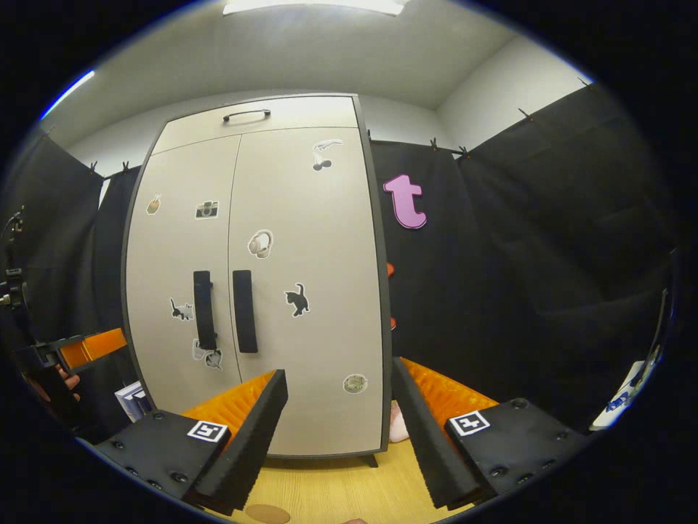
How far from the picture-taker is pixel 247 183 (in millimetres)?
411

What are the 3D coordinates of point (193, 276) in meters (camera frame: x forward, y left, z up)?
(0.337, 0.268, -0.028)

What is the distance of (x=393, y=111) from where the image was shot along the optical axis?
1.793 meters

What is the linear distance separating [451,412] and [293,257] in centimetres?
36.6

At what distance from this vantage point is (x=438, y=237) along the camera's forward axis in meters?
1.154

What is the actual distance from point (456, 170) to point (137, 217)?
1577 millimetres

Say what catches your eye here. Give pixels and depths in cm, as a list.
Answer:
- cabinet (301,306): 38.9 cm

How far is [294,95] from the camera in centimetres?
47.6

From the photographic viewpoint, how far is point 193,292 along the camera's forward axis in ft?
1.168

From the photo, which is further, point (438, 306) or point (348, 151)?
point (438, 306)

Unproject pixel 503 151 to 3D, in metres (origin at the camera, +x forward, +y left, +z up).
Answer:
(0.903, -0.834, 0.667)

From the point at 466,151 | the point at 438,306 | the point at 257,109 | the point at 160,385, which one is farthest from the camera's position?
the point at 466,151

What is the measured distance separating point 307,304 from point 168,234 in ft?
1.077

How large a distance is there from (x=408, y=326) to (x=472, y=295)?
0.416 m

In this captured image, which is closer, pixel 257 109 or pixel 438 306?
pixel 257 109

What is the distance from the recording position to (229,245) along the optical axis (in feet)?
1.261

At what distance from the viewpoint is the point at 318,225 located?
0.420 meters

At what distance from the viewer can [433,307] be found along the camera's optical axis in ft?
3.579
